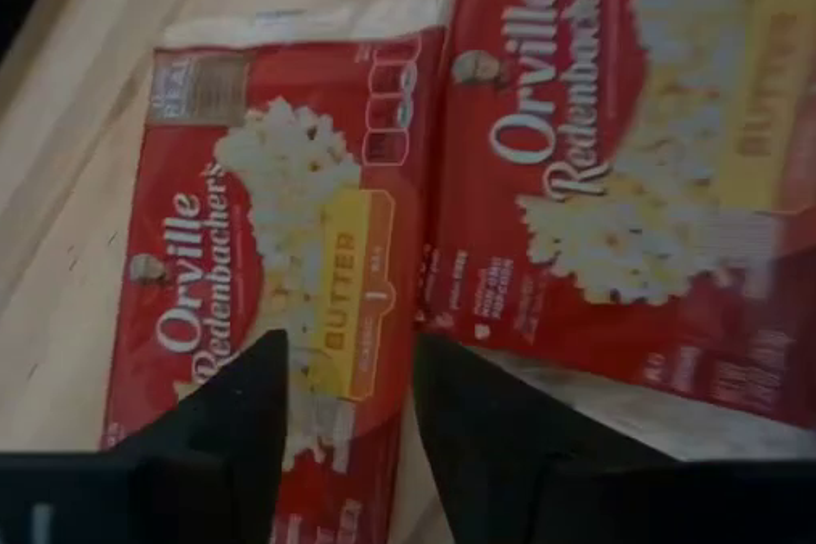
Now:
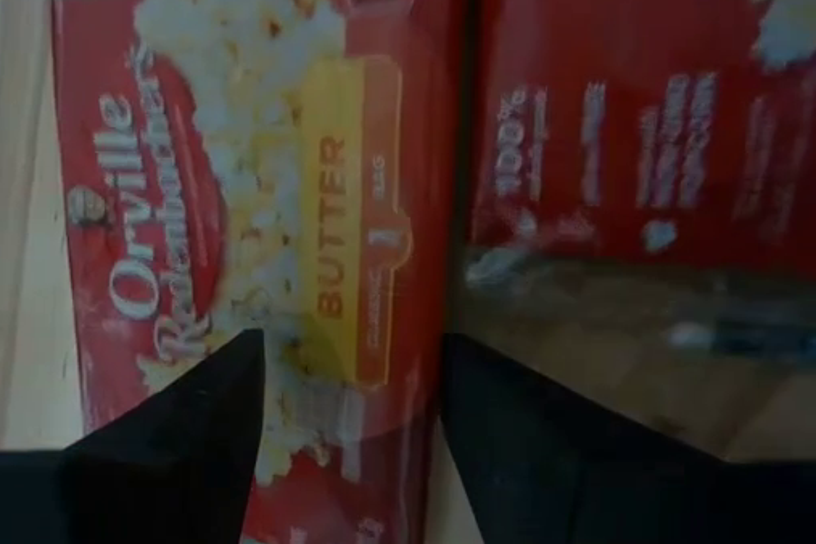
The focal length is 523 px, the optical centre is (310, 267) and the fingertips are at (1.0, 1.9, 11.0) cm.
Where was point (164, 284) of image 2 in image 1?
[206, 327]
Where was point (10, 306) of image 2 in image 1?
out of view
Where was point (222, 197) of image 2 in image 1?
[262, 267]
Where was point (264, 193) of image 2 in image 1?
[294, 266]
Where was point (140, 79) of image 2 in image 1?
[211, 185]
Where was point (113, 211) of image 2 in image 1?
[170, 273]
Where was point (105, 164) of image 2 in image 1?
[169, 240]
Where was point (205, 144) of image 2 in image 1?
[254, 231]
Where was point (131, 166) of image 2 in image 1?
[191, 242]
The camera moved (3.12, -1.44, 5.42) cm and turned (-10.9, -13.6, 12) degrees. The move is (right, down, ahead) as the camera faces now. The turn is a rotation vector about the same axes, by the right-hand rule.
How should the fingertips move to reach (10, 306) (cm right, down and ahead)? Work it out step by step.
Same point in image 1: out of view, so can't triangulate
Depth by eye ≈ 14.7 cm
Right of the camera = (x − centre x) × depth / focal length = (10 − 310) × 14.7 / 523 = -8.4 cm
Down from the camera = (y − centre y) × depth / focal length = (306 − 267) × 14.7 / 523 = 1.1 cm
From the fingertips = (right, down, depth) − fingertips = (-8.4, 1.1, 14.7) − (1.0, 1.9, 11.0) = (-9.4, -0.8, 3.7) cm
Between the fingers? no
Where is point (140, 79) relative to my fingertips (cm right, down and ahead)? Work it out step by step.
Same point in image 1: (211, 185)
Lens distortion: small
Without the rotation = (211, 185) rotated by (10.9, 13.6, -12) degrees = (308, 92)
Parallax in x = 308 − 140 = 168 px
Pixels from centre = 308 − 310 = -2 px
Depth = (focal length × move right − pixels from centre × move ahead) / parallax = (523 × 3.12 − (-2) × 5.42) / 168 = (1631.76 − (-10.84)) / 168 = 1642.6 / 168 = 9.8 cm
Right of the camera = (x − centre x) × depth / focal length = (140 − 310) × 9.8 / 523 = -3.2 cm
Down from the camera = (y − centre y) × depth / focal length = (79 − 267) × 9.8 / 523 = -3.5 cm
From the fingertips = (right, down, depth) − fingertips = (-3.2, -3.5, 9.8) − (1.0, 1.9, 11.0) = (-4.2, -5.4, -1.2) cm
Between the fingers? no
